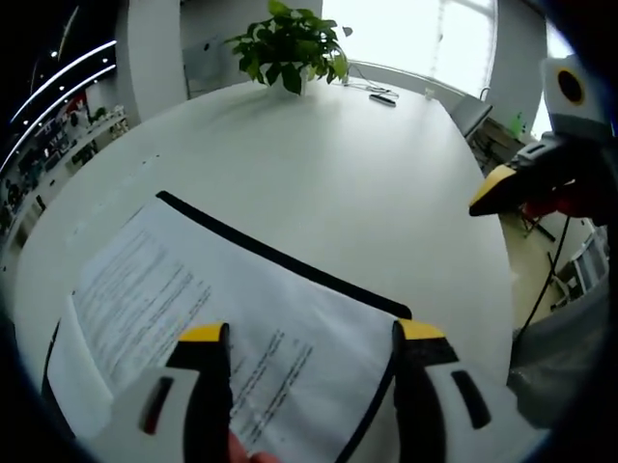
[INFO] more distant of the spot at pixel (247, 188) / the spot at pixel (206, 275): spot at pixel (247, 188)
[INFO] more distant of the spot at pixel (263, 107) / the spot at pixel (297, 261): spot at pixel (263, 107)
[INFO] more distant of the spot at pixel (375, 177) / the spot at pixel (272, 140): spot at pixel (272, 140)
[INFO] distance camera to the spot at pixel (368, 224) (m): 0.19
